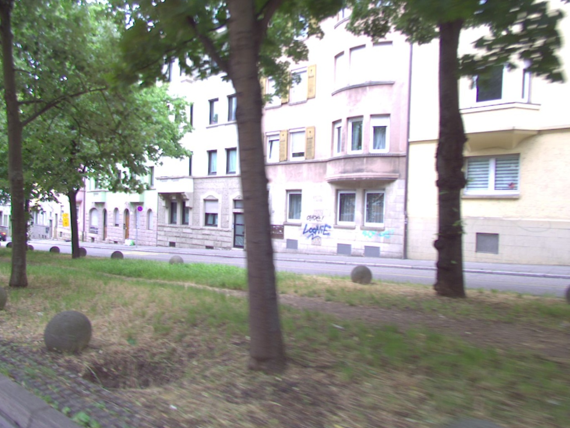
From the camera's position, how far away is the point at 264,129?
3607mm

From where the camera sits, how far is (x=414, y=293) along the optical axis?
7.99 meters

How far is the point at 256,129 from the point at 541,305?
5511mm

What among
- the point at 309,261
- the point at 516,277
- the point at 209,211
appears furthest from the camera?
the point at 209,211

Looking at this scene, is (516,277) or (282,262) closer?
(516,277)

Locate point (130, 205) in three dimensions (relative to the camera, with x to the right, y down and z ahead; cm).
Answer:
(-1267, -66, 3344)

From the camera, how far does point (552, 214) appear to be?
15.4 meters

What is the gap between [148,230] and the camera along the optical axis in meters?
31.8

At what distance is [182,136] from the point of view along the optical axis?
746 inches

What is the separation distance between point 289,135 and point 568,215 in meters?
13.1

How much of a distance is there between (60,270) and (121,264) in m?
2.13

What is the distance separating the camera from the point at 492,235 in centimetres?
1659

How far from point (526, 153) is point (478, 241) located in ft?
11.6

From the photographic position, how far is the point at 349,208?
828 inches

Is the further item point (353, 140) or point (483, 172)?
point (353, 140)

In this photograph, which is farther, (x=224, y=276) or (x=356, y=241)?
(x=356, y=241)

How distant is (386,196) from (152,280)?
55.8 feet

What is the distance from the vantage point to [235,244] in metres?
25.5

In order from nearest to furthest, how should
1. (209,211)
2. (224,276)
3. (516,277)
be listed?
(224,276) < (516,277) < (209,211)

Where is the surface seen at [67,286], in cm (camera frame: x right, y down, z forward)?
(-463, 149, 858)

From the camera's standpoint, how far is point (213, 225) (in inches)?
1057

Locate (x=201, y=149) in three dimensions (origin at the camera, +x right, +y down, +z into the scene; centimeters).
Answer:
(-553, -416, 2733)

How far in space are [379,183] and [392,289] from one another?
452 inches
